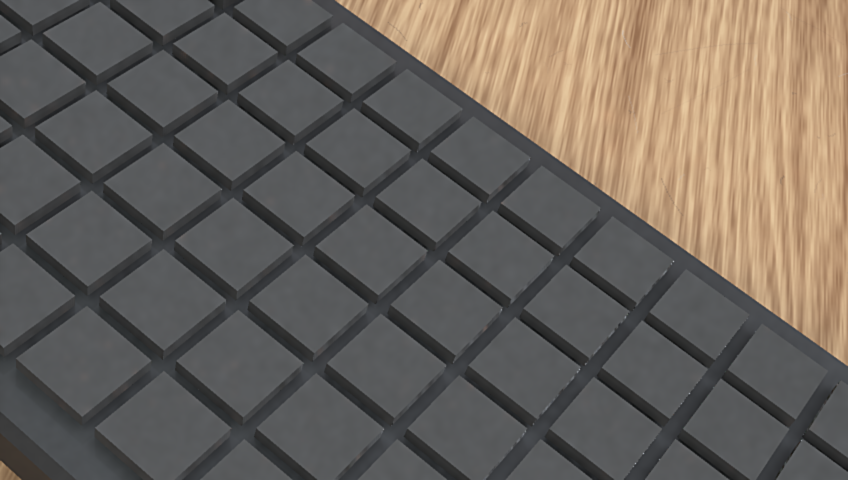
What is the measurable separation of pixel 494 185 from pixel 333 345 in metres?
0.054

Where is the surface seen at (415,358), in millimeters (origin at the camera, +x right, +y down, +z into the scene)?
(-2, 22, 231)

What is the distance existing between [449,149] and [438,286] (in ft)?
0.122

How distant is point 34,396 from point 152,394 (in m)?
0.020

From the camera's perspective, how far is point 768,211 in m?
0.303

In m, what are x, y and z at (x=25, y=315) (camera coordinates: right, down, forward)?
(-0.070, 0.013, 0.218)

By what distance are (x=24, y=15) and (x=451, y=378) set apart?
119 mm

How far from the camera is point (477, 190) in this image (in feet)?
0.863

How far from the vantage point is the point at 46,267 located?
0.750ft

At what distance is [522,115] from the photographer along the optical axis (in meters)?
0.304

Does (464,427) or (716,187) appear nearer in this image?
(464,427)

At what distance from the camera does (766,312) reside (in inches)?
10.35

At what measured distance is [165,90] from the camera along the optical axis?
0.259 m

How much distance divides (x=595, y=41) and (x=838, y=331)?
99mm

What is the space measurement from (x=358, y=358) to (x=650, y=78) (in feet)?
0.444

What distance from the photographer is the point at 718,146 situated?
0.314m

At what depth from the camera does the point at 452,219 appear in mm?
255

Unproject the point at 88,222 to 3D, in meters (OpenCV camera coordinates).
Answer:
(-0.063, -0.003, 0.233)

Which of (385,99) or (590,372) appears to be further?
(385,99)

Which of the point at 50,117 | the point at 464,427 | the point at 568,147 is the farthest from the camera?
the point at 568,147

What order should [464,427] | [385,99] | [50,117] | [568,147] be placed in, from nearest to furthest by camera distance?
[464,427], [50,117], [385,99], [568,147]

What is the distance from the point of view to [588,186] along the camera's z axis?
274 mm
